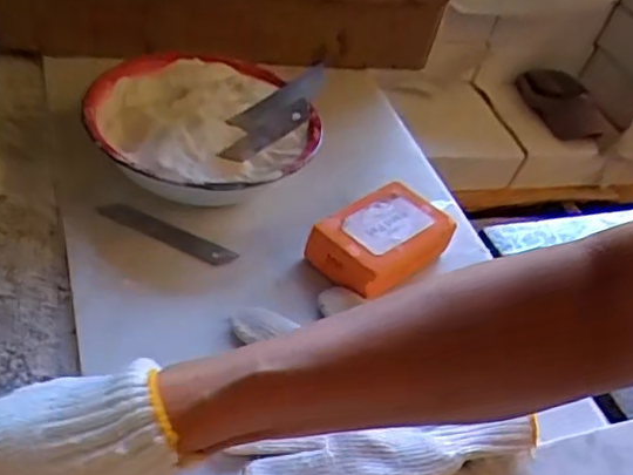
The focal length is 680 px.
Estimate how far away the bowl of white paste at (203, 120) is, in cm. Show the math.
Edge pixels: (85, 128), (322, 132)
Physical span ~ 17.2 cm
Apparent span = sqrt((322 - 85)**2 + (132 - 128)**2) = 237 px
Depth = focal length * physical span / apparent span = 680 * 17.2 / 237 = 49.4 cm
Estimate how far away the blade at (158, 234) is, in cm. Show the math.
Edge pixels: (101, 205), (230, 263)
Physical span ~ 9.6 cm
Apparent span = sqrt((230 - 101)**2 + (263 - 205)**2) = 141 px
Depth = focal length * physical span / apparent span = 680 * 9.6 / 141 = 46.3 cm
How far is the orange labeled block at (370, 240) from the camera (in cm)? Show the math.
Edge pixels: (321, 274), (440, 209)
Physical span ~ 9.2 cm
Apparent span = sqrt((440 - 321)**2 + (274 - 209)**2) = 136 px
Depth = focal length * physical span / apparent span = 680 * 9.2 / 136 = 46.0 cm
